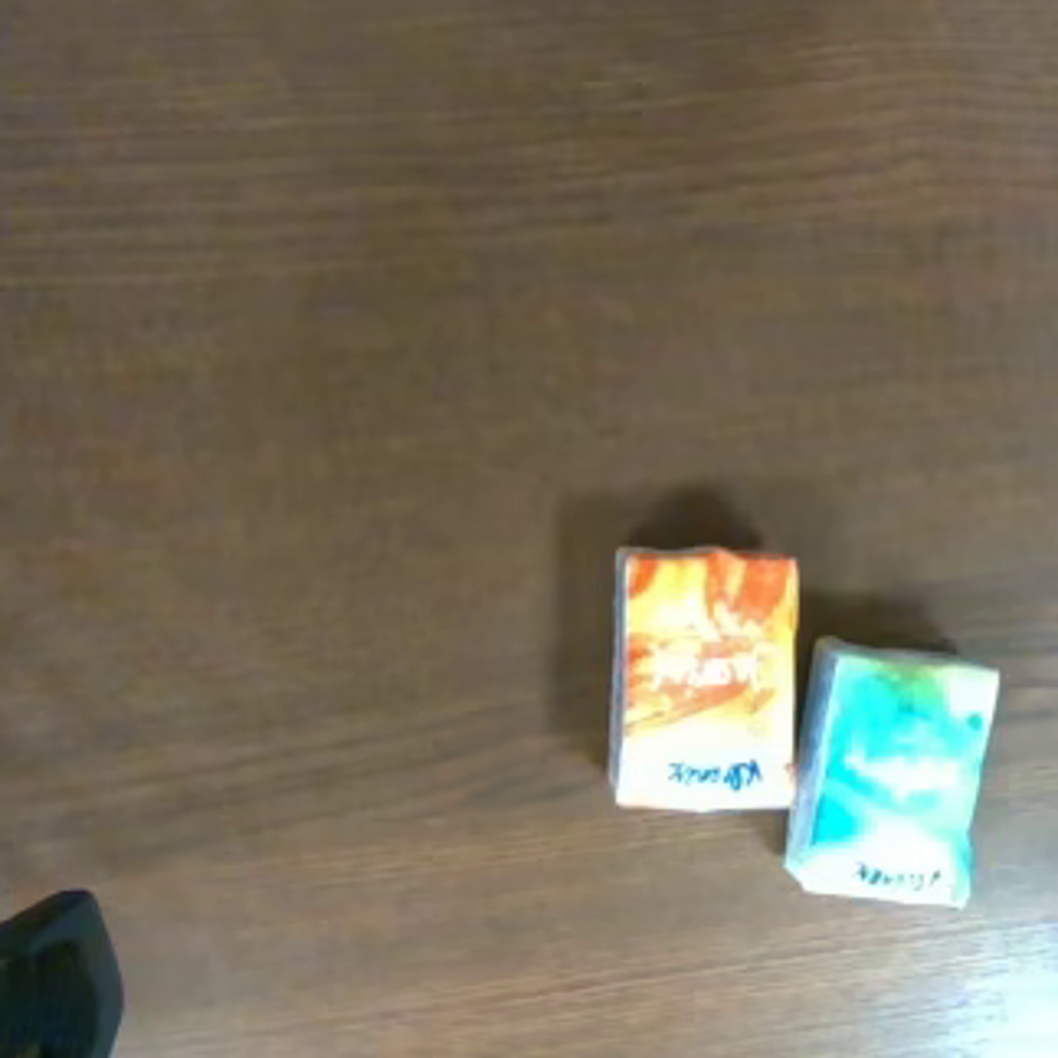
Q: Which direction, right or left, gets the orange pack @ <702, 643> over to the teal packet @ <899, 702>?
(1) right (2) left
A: 1
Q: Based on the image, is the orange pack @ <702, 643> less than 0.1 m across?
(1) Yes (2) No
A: 1
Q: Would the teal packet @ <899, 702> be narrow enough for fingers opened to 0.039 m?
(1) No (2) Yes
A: 1
